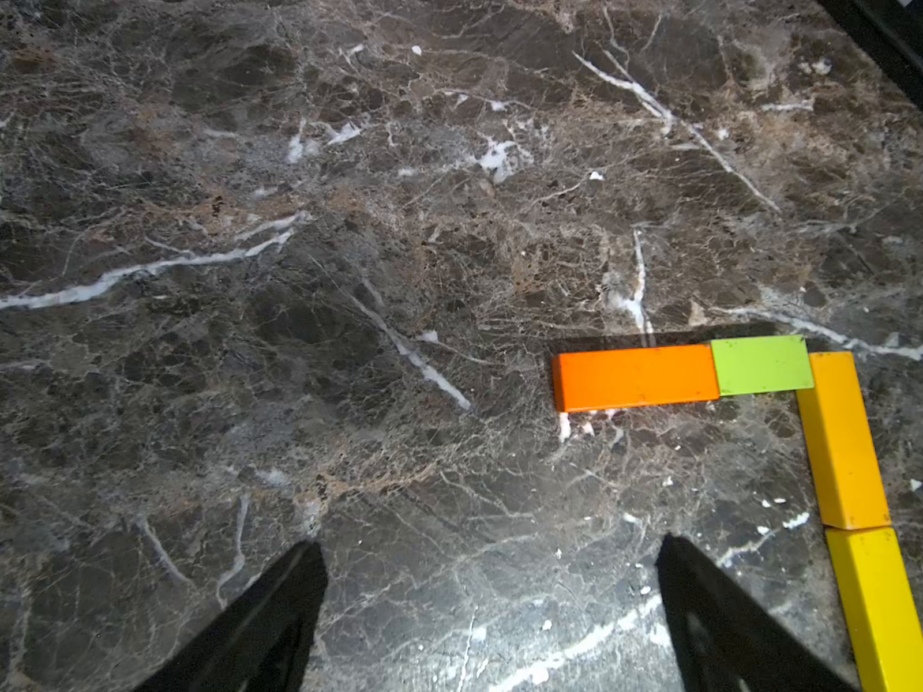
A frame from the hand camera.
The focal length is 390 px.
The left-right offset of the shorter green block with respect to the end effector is 15 cm right.
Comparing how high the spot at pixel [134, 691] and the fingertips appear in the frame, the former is lower.
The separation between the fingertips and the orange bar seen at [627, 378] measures 14 cm.
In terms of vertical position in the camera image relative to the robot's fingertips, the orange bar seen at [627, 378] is further up.
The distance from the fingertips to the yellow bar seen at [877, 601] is 24 cm.
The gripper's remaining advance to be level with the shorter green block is 13 cm.
